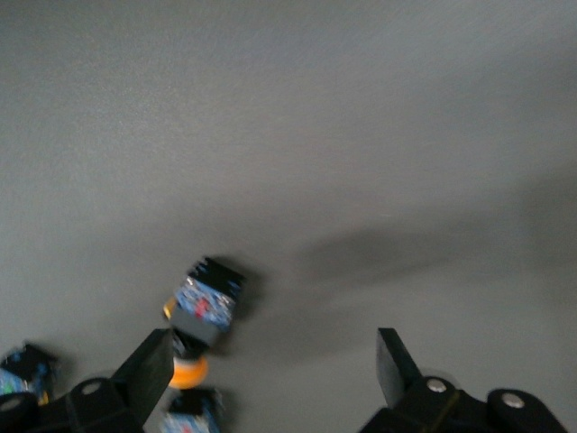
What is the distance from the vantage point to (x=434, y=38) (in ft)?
0.572

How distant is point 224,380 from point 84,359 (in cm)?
11.3

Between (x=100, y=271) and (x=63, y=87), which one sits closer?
(x=63, y=87)

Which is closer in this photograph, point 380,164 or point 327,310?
point 380,164

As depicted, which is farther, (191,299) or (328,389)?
(328,389)

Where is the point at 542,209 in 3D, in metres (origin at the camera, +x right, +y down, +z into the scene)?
(0.141, -0.005, 0.193)

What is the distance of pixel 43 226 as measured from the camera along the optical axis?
23.7 cm

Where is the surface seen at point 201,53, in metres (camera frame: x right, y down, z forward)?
(-0.049, -0.090, 0.190)

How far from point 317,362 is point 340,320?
38mm

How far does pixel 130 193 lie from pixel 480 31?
0.710ft

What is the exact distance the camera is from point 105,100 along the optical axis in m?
0.205

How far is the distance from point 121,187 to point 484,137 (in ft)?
0.708

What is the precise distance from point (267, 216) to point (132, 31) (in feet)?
0.421

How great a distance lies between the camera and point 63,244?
240 mm

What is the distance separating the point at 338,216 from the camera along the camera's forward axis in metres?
0.209

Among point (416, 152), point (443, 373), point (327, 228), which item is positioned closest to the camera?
point (416, 152)

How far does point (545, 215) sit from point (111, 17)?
265mm

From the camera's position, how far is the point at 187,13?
0.607 feet

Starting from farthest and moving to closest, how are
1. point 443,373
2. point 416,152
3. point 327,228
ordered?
point 443,373
point 327,228
point 416,152

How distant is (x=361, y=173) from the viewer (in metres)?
0.200

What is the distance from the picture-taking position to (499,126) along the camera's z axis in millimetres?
183

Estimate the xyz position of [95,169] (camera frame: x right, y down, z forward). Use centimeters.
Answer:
(-12.4, -3.1, 22.0)

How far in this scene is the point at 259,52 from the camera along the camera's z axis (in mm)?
187
